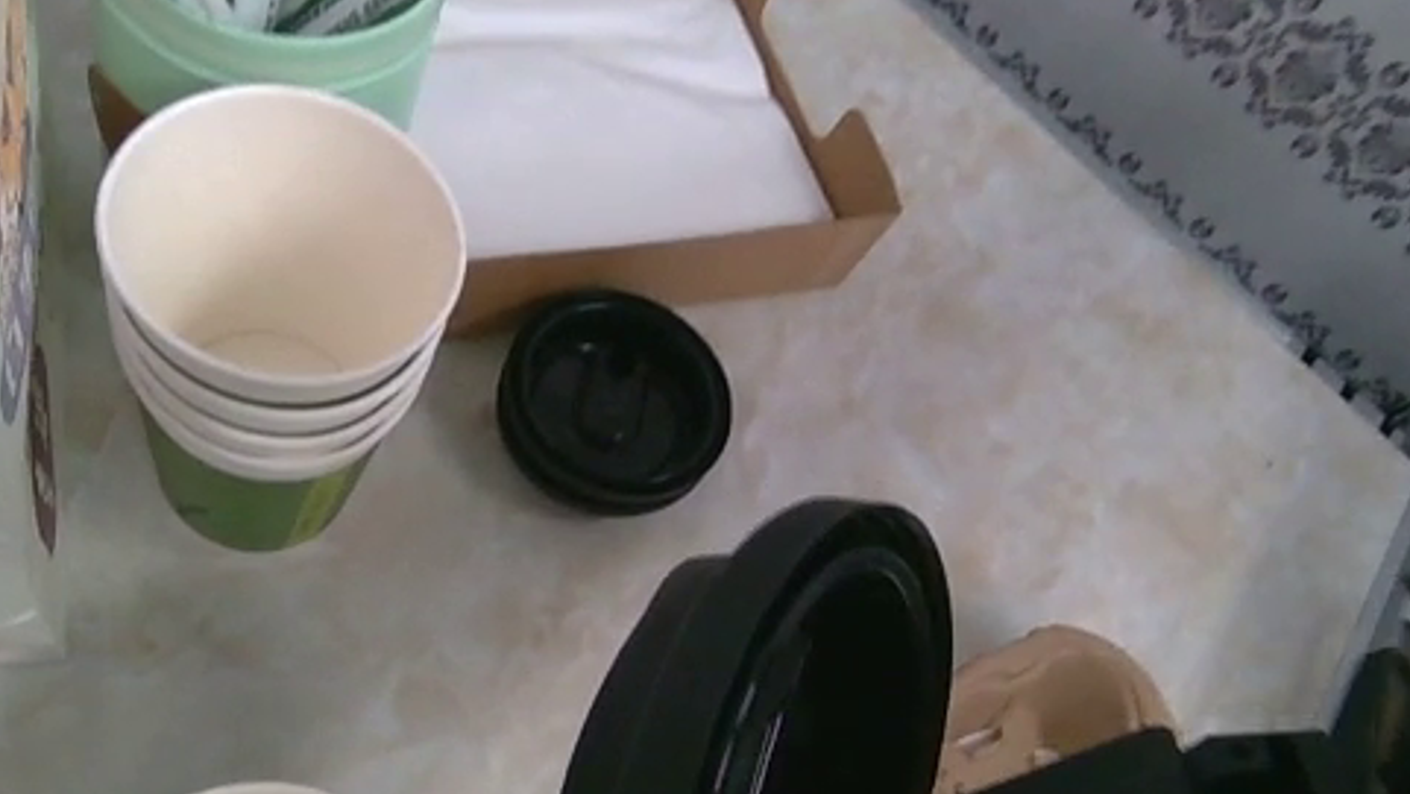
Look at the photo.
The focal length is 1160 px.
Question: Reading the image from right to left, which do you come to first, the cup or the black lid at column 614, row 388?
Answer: The black lid

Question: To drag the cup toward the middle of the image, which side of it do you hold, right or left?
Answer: Right

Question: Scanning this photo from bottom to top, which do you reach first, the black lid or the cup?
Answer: The black lid

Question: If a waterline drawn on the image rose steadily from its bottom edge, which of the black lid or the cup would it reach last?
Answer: The cup

